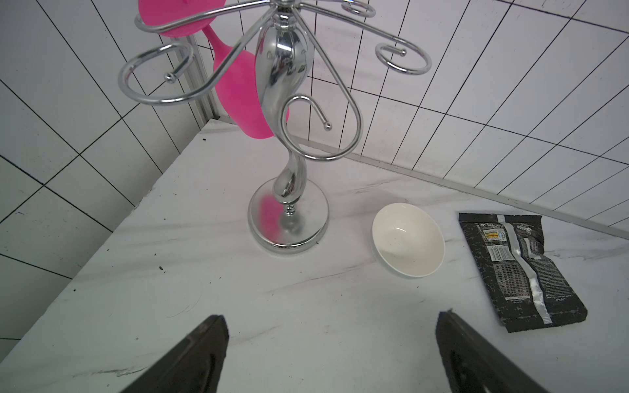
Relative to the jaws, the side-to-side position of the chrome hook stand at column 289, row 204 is 5.9 cm to the left.
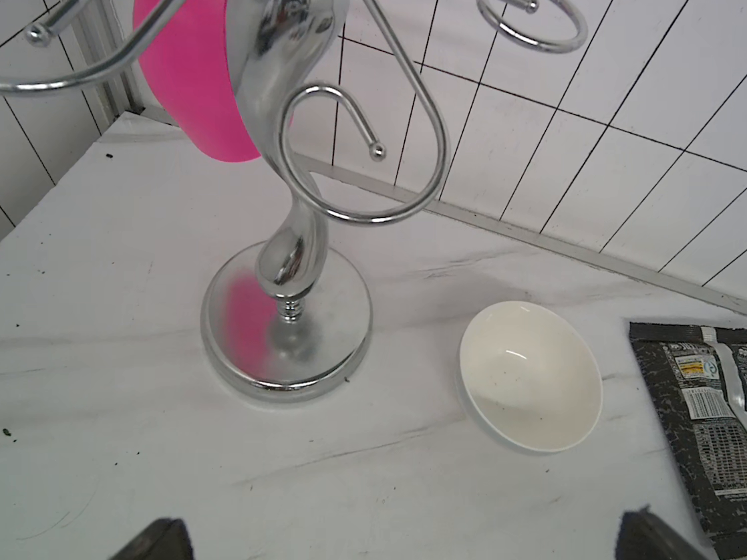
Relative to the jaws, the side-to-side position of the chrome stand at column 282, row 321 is 9.4 cm to the left.
